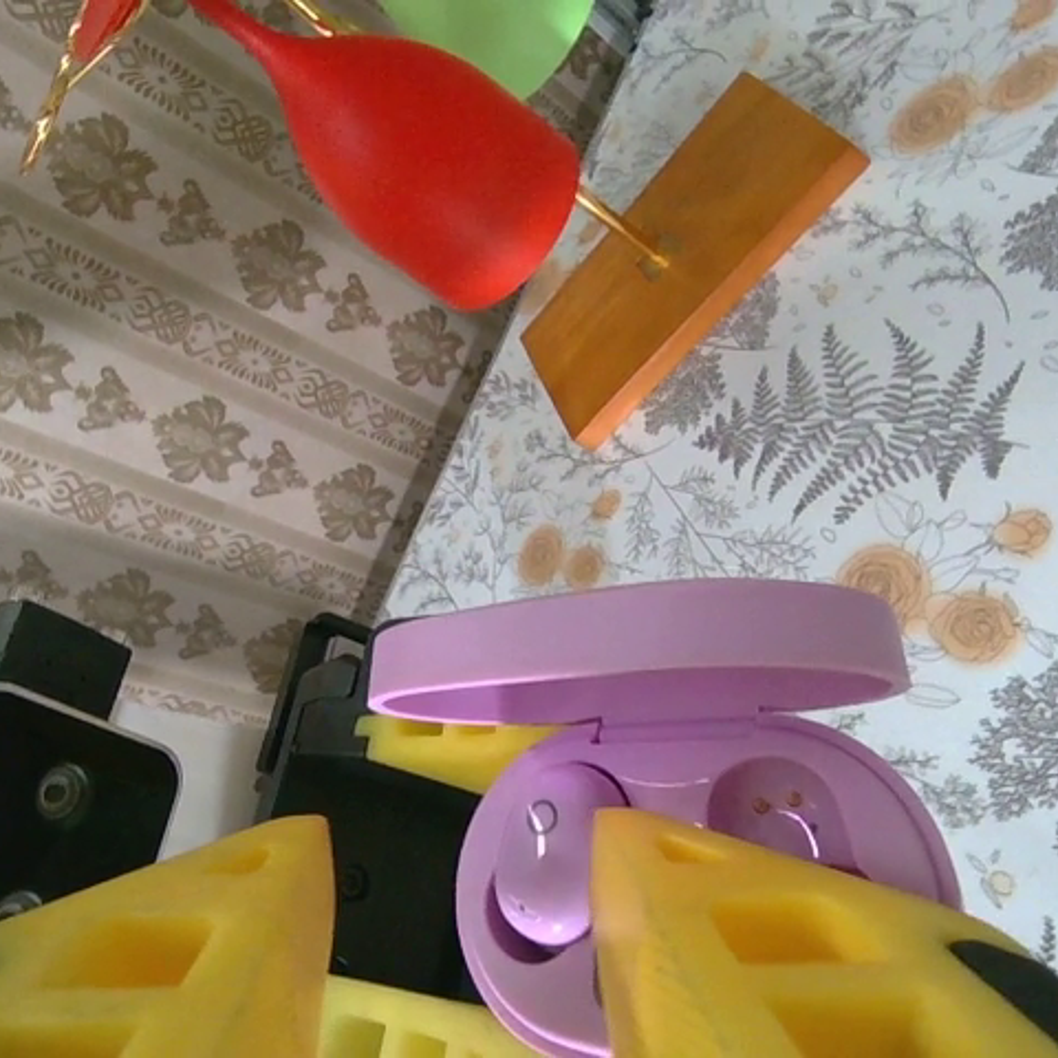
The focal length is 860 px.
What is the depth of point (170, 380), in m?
0.623
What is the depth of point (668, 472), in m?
0.474
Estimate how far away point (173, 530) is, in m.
0.652
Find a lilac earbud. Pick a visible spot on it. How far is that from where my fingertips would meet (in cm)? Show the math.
Where the fingertips would meet: pixel (464, 856), depth ≈ 9.3 cm
Lilac earbud: pixel (543, 860), depth ≈ 10.7 cm
Ahead = object depth − fingertip depth = 10.7 − 9.3 = 1.4 cm
Right of the fingertips ≈ 1.0 cm
Down from the fingertips ≈ 0.6 cm
Total distance = √(ahead² + right² + down²) = √(1.4² + 1.0² + 0.6²) = 1.8 cm
